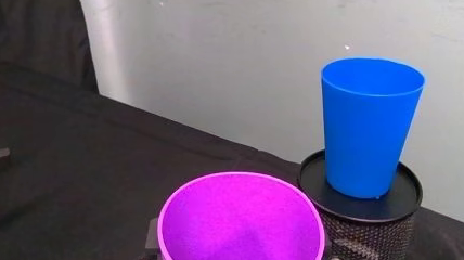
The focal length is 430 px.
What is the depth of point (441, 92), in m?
0.643
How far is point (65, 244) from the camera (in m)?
0.388
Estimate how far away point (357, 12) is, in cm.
67.4
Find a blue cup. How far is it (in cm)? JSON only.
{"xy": [353, 118], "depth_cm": 25.8}
